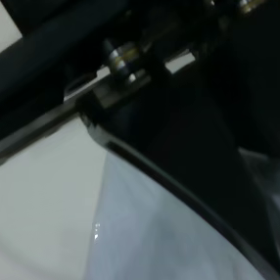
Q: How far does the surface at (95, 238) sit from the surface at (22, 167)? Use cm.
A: 6.7cm
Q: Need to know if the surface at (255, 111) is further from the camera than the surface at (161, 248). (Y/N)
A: N
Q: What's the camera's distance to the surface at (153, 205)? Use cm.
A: 32.1cm
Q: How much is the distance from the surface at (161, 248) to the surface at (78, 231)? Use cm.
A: 4.8cm
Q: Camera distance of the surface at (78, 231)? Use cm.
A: 32.5cm
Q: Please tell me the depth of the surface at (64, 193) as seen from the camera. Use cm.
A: 33.8cm
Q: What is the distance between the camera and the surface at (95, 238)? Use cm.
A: 32.2cm
